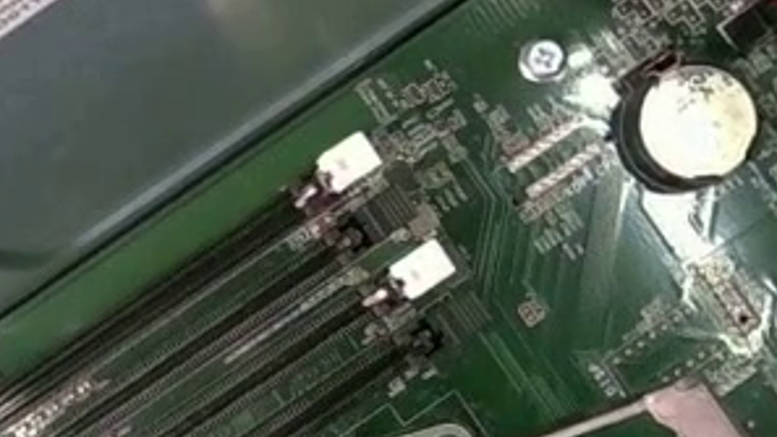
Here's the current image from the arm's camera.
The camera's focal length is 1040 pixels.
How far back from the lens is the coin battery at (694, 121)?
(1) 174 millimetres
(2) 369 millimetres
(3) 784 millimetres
(1) 174 millimetres

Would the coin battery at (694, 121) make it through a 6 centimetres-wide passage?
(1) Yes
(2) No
(1) Yes

